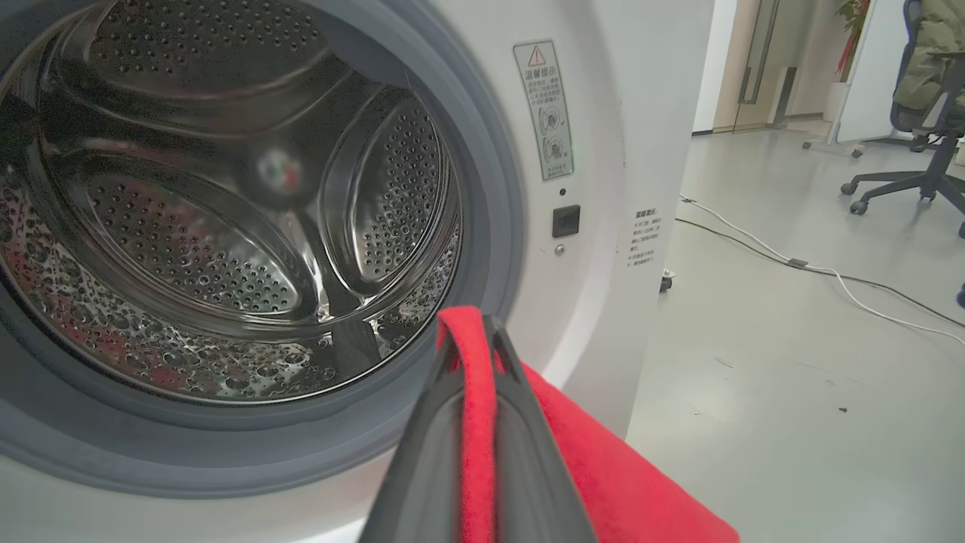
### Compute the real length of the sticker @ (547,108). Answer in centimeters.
7.2

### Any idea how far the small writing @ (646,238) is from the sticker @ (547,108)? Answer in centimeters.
12.2

